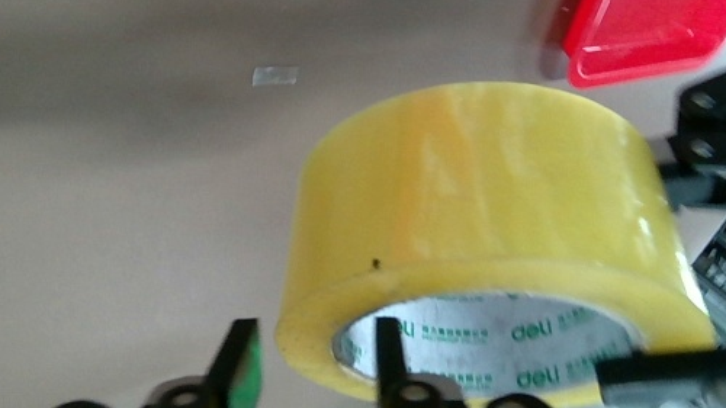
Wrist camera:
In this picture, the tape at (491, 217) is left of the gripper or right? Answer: Right
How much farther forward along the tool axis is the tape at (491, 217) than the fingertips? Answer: 0.6 cm
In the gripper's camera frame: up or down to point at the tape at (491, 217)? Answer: Up
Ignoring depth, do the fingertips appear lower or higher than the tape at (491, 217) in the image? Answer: Lower
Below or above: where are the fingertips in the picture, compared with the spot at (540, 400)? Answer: Above
